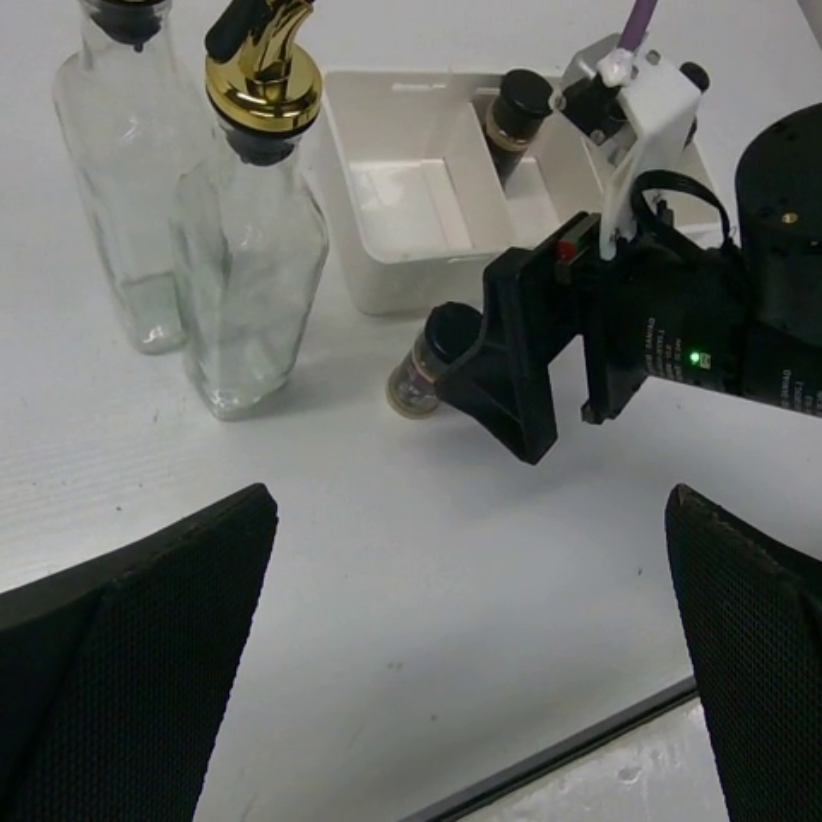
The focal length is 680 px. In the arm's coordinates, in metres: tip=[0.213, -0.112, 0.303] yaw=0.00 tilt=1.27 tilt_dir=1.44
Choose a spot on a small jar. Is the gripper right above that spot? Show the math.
Small jar: pixel (418, 367)
Going straight down, the gripper lands at: (300, 602)
Error right in the image ≈ 0.047 m
Error up in the image ≈ 0.134 m
Image right, in the arm's axes = (cos(yaw), sin(yaw)) = (cos(0.00), sin(0.00)) = (1.000, 0.000)
Image up, in the arm's axes = (-sin(yaw), cos(yaw)) = (0.000, 1.000)
Move = error right × image right + error up × image up = 0.047 × (1.000, 0.000) + 0.134 × (0.000, 1.000) = (0.047, 0.134) m
New position = tip + move = (0.213, -0.112) + (0.047, 0.134) = (0.260, 0.022) m
Length of the move = √(0.047² + 0.134²) = 0.142 m
Lined up (within 0.02 m)? 0.142 ≥ 0.02, so no
